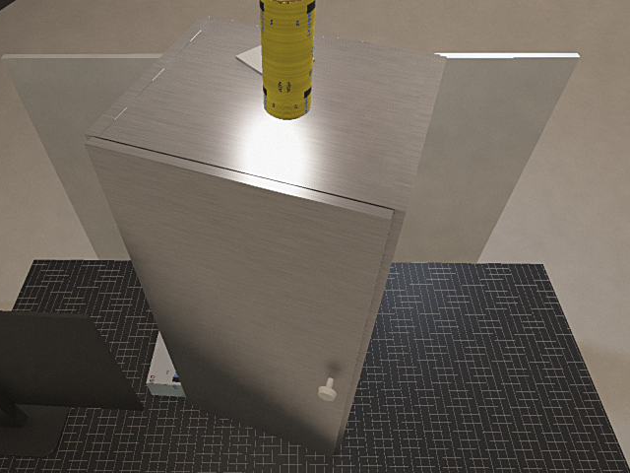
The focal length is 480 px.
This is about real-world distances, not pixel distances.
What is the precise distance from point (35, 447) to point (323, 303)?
30.91 inches

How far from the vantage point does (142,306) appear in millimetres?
1190

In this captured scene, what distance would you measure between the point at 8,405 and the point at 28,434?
9.3 cm

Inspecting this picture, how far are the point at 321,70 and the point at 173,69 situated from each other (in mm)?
184

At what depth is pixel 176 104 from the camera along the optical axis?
53.7cm

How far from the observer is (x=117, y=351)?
1.108m

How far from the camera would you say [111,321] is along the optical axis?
45.57 inches

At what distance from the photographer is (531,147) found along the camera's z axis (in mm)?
1415

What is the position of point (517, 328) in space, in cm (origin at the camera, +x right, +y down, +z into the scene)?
(49.0, 22.4, 121.0)

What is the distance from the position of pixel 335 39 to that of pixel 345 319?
1.208ft

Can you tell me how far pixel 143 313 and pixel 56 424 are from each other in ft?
1.008

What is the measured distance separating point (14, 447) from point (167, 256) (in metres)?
0.689

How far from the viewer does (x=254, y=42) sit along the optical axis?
2.078 feet

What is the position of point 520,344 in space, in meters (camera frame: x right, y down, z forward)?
(0.486, 0.256, 1.182)

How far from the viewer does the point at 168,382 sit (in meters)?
1.000

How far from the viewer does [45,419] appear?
98.6 cm

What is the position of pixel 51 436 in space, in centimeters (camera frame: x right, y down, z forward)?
(-55.3, 41.9, 96.5)

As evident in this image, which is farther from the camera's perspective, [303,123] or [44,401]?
[44,401]

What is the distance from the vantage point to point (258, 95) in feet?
1.822
